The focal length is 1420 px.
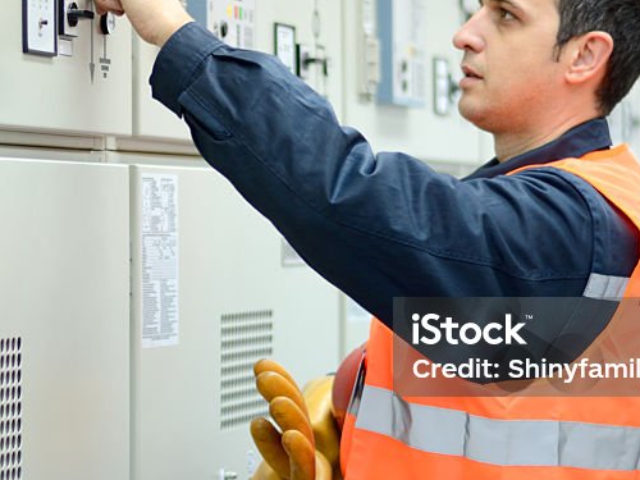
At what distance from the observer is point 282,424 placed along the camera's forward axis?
84.4 inches

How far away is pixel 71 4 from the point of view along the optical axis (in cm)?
202

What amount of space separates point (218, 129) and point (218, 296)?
76 cm

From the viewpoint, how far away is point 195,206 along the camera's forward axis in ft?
7.85

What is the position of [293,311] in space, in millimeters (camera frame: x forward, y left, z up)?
(2752, 51, -139)

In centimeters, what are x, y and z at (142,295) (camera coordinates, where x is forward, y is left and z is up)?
(223, 28, -9)

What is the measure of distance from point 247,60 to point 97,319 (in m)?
0.55

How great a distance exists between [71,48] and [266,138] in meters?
0.44

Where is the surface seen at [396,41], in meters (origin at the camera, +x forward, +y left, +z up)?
(3.02, -0.16, 0.42)

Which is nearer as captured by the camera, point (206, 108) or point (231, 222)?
point (206, 108)

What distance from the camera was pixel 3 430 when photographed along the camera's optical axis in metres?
1.93

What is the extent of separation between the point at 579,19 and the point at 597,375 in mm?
529

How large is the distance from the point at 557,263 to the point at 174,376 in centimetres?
74

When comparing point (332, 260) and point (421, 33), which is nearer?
point (332, 260)

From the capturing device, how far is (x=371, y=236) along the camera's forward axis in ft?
5.76

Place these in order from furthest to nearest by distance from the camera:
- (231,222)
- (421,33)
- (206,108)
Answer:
1. (421,33)
2. (231,222)
3. (206,108)

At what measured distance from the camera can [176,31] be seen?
1.81m

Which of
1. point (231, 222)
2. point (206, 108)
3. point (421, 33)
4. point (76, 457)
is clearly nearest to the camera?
point (206, 108)

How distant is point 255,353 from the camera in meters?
2.61

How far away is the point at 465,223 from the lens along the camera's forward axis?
1.79 m

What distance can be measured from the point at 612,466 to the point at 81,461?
2.52 feet

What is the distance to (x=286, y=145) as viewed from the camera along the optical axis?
68.1 inches
